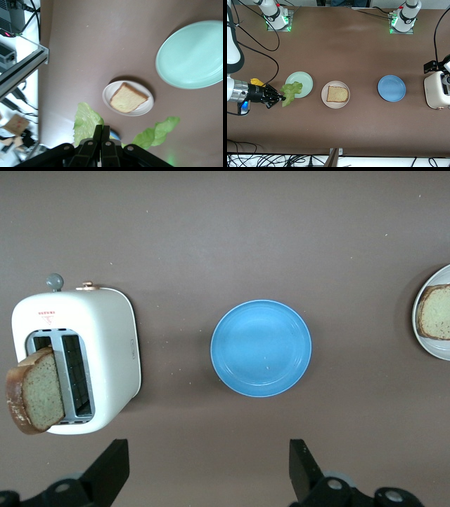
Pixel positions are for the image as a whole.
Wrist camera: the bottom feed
Quick sanity check: is the toaster located at [106, 346] closer than 16 centimetres to the end effector tips? Yes or no?
no

Lateral shift needed to align the end effector with the slice located at [35, 391]? Spell it out.
left by twenty-five centimetres

Ignoring left-right and up-down, how far ahead of the fingers along the gripper's pointing direction is the slice located at [35, 391]? Spell it out.
twenty centimetres

